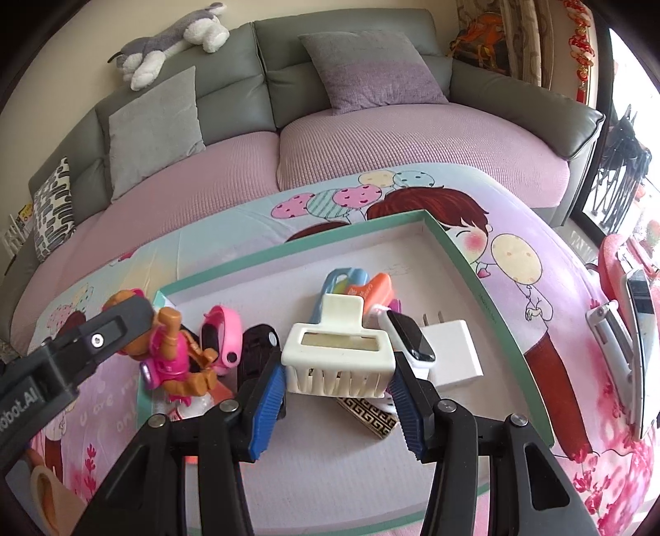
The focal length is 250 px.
Input: In terms of distance to the camera, which is greater: the pink watch seen at (223, 338) or the white hair clip seen at (338, 359)?
Output: The pink watch
Input: Give the range difference of the point at (432, 152) relative to the point at (288, 223).
Output: 108 millimeters
Input: Find the distance between the point at (255, 227) and the camera.
Output: 303 millimeters
Input: The point at (531, 382) is how far from the camera?
Output: 121 millimeters
